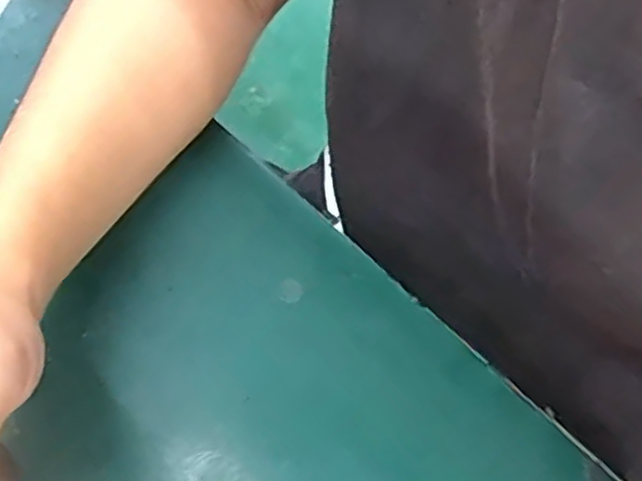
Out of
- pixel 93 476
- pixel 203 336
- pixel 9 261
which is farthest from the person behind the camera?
pixel 203 336

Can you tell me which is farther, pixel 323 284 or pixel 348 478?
pixel 323 284

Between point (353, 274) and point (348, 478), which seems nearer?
point (348, 478)

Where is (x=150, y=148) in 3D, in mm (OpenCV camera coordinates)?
(-79, -42, 329)

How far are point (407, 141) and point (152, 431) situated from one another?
0.181m

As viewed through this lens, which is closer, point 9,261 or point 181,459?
point 9,261

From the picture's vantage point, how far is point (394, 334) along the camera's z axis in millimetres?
341

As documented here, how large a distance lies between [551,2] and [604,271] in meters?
0.100

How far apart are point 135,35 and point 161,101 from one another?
0.109ft

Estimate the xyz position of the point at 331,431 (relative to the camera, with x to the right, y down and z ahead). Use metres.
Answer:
(0.004, 0.084, 0.319)

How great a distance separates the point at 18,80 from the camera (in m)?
0.391

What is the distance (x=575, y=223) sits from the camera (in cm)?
28.6

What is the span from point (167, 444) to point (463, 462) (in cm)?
12.8

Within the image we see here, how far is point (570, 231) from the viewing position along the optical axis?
29.2cm

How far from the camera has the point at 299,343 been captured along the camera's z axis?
338 millimetres

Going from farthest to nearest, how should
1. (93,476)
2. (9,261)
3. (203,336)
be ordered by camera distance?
(203,336) > (93,476) > (9,261)

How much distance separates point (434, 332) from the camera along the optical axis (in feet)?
1.126

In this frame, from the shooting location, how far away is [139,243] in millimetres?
348

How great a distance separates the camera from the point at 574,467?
0.326 metres

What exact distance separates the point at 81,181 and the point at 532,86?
0.182 meters

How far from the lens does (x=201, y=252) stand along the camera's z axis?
35.4 centimetres

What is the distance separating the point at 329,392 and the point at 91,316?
0.384 ft

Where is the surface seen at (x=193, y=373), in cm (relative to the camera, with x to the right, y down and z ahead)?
(-5.9, 6.2, 32.8)
